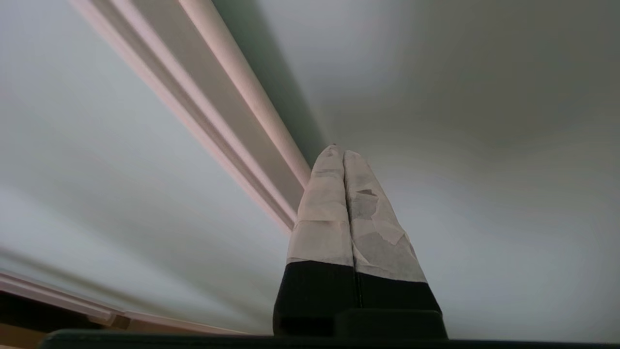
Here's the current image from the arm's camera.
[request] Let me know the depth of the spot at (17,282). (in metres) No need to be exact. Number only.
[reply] 0.71
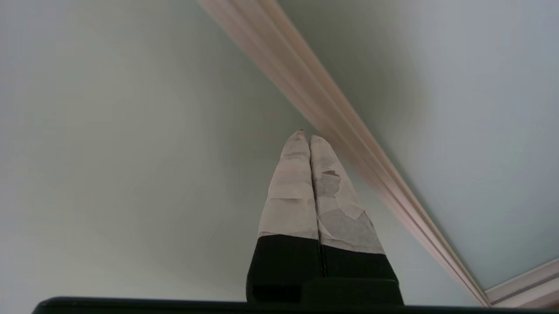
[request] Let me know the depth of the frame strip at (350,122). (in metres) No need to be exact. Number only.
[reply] 0.22
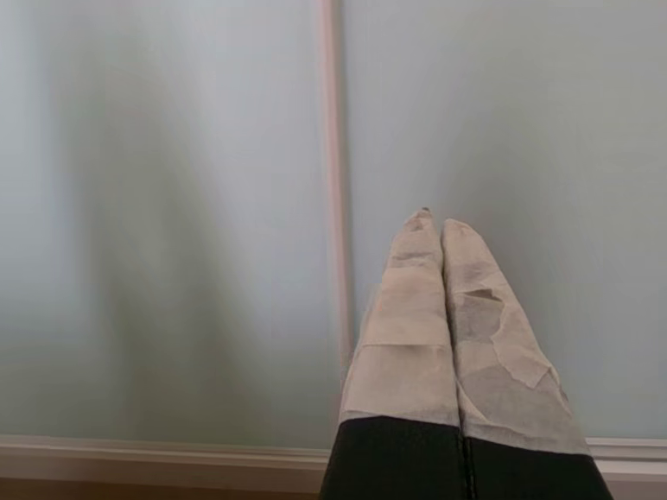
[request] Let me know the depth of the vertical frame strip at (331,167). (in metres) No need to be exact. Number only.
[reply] 0.68
